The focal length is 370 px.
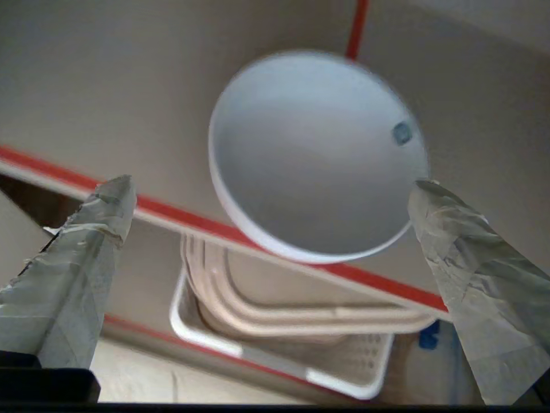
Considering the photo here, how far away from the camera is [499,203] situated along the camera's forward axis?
29.1 cm

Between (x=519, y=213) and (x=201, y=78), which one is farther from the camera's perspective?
(x=519, y=213)

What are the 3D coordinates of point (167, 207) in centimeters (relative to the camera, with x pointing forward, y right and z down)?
(22.2, -6.6, 0.0)

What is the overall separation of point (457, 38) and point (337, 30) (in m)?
0.118

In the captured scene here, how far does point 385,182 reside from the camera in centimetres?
21.2

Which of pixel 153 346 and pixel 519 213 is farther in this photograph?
pixel 153 346

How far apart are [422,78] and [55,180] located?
0.288m

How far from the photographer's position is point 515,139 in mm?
320

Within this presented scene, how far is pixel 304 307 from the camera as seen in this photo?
0.326 m

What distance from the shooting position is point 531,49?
0.362 metres

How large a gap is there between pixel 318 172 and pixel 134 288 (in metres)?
0.468

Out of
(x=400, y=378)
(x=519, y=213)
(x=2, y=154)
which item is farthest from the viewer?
(x=400, y=378)

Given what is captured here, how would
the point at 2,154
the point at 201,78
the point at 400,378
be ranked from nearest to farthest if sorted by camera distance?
the point at 2,154
the point at 201,78
the point at 400,378

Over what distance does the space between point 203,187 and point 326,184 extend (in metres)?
0.076

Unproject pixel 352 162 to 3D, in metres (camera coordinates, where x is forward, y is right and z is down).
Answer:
(0.229, 0.046, -0.026)

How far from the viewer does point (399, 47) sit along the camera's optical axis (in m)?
0.324

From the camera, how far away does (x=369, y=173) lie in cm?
22.0

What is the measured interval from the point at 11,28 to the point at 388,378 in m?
0.574

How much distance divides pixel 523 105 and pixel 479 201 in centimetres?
11.4

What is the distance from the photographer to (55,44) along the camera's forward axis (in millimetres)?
232

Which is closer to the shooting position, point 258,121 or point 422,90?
point 258,121

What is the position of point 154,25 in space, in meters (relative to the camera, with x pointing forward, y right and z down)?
(0.260, -0.087, -0.130)

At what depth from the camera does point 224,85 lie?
26.0 cm
